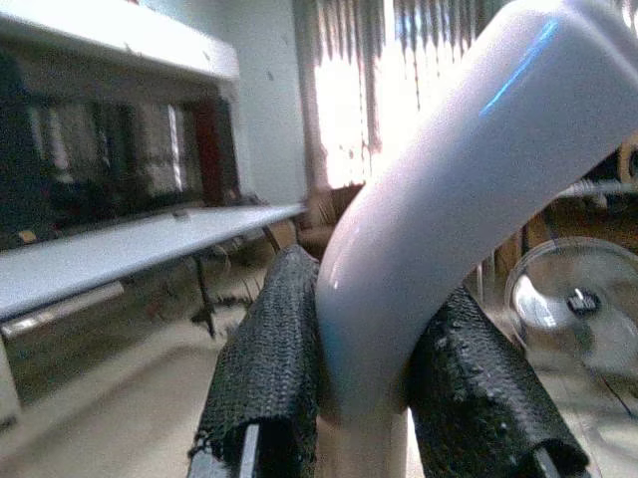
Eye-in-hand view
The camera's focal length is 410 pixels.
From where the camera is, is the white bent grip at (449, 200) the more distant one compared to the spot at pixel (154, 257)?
No
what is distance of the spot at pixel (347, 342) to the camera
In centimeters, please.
Around 7.1 centimeters
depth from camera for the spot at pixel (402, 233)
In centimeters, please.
Around 6.6 centimeters
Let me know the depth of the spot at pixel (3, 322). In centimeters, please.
Around 68.3 centimeters
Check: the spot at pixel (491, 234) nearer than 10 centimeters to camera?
Yes
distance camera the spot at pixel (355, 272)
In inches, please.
Around 2.8 inches
